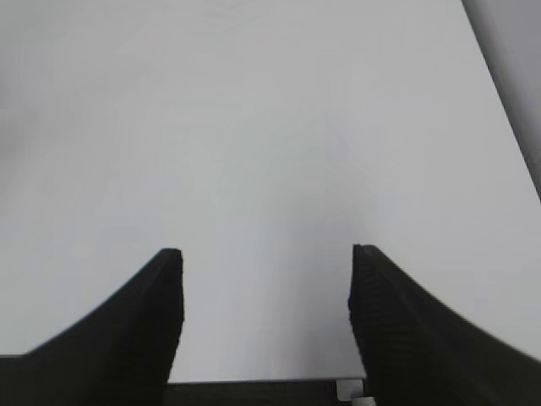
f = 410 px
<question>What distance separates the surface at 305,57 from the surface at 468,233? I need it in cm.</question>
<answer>Approx. 28.2 centimeters</answer>
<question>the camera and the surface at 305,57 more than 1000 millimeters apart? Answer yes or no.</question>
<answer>No</answer>
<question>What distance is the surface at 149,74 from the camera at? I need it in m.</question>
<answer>Approx. 0.515 meters</answer>
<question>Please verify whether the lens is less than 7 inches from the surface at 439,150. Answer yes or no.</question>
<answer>No</answer>
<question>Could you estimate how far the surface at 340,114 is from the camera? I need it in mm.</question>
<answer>Approx. 480 millimeters</answer>
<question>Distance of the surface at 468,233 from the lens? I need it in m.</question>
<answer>Approx. 0.403 meters</answer>
